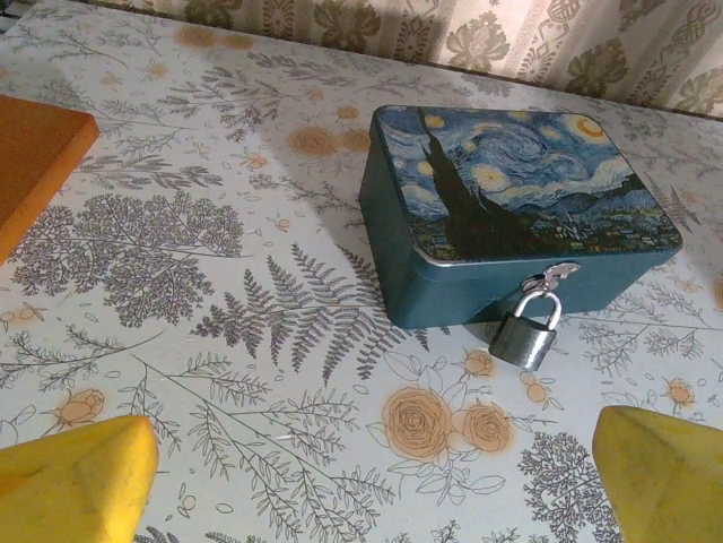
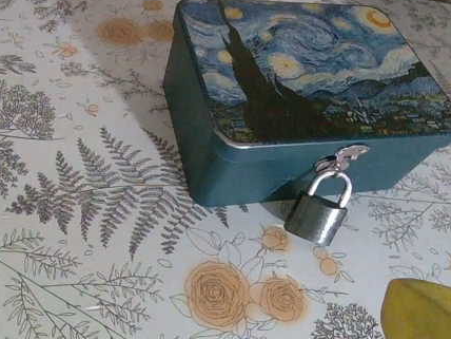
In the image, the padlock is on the right.
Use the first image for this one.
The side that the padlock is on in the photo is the right.
